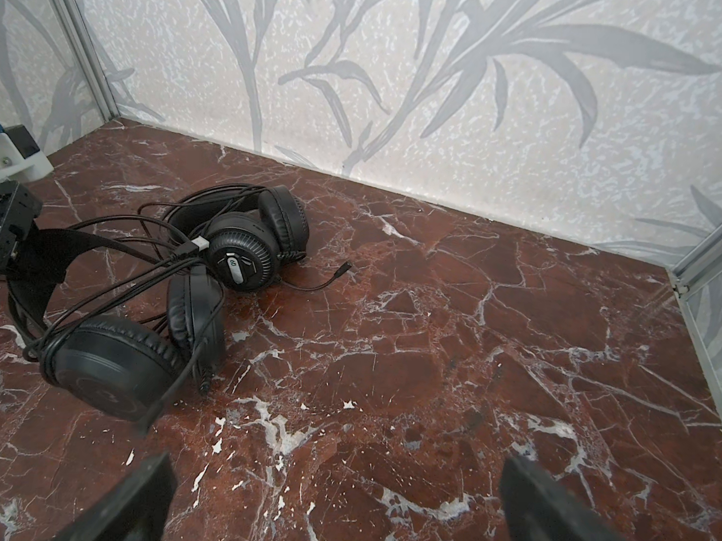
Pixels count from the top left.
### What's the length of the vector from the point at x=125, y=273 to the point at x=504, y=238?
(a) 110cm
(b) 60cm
(b) 60cm

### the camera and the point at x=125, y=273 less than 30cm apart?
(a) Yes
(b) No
(b) No

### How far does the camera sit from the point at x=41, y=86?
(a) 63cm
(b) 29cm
(a) 63cm

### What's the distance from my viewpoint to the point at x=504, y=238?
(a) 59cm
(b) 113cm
(a) 59cm

